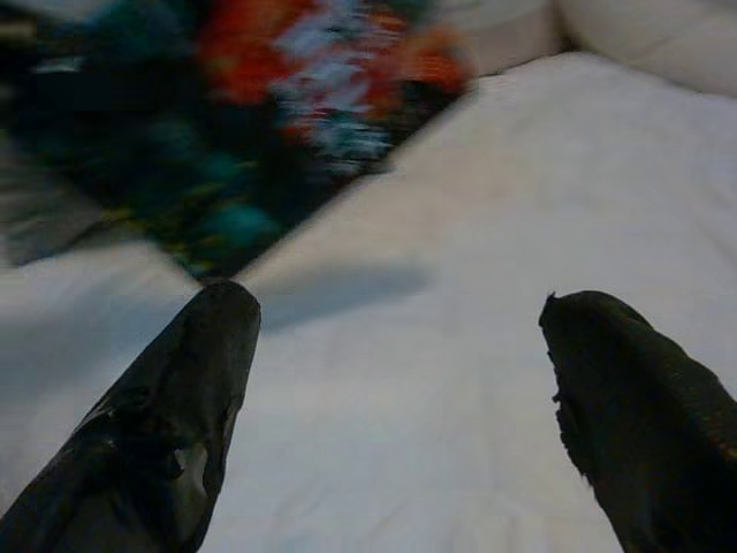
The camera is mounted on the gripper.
The distance between the lens and point (168,380) is 2.6 in.
Taking point (652,380) as the reference, point (454,263) is farther away by 12.4 in.
Point (488,438) has a depth from the camera of 10.7 in.
The estimated depth of point (390,489) from the camera is 9.8 in.
Of point (609,43) and point (25,269), the one sitting further away is point (609,43).
The real-world distance between point (390,489) and point (454,263) is approximately 7.5 in.
